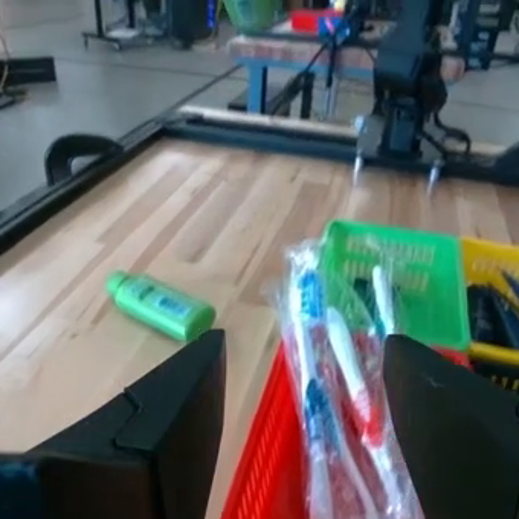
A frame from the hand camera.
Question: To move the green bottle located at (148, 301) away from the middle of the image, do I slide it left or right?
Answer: left

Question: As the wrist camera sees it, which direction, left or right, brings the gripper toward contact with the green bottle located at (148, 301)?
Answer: left

